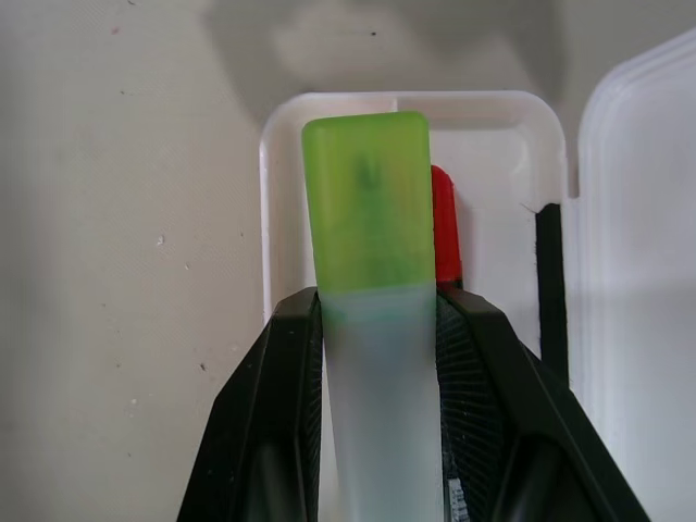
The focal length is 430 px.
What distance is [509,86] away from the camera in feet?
0.447

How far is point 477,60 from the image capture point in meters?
0.137

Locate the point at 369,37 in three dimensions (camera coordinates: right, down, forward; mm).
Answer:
(9, -71, 136)

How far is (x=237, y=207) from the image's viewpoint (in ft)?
0.438

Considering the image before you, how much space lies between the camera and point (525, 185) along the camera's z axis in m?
0.140

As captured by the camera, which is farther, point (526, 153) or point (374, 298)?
point (526, 153)

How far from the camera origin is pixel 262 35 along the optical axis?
134 millimetres

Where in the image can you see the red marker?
(444, 222)

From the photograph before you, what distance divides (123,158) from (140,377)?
0.226 ft

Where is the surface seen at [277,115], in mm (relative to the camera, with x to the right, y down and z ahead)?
(-20, -45, 133)

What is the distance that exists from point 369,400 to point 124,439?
89mm

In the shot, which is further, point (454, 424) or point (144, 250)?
point (144, 250)

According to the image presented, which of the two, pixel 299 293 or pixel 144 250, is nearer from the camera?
pixel 299 293

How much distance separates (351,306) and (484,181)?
0.078 m

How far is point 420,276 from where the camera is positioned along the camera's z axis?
0.282 feet

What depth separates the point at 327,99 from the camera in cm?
13.1

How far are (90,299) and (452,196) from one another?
114mm

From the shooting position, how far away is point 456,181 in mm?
139
